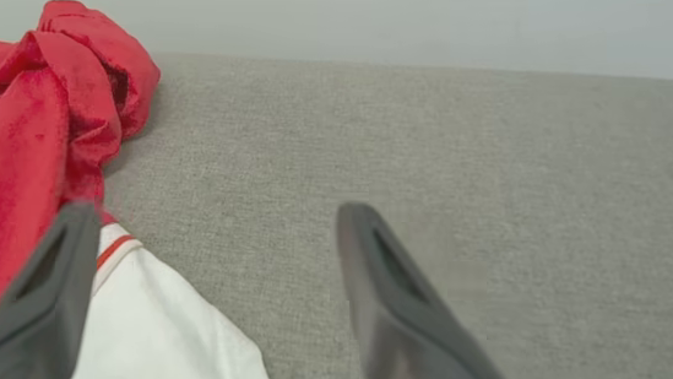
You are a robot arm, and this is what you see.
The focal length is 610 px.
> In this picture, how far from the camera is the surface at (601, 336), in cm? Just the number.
26.8
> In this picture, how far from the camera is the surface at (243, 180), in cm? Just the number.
32.1
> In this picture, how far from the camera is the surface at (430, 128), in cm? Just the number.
38.3
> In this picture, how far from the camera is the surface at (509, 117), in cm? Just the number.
40.6
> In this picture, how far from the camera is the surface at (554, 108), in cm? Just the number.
42.0
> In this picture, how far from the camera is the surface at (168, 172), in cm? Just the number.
32.3
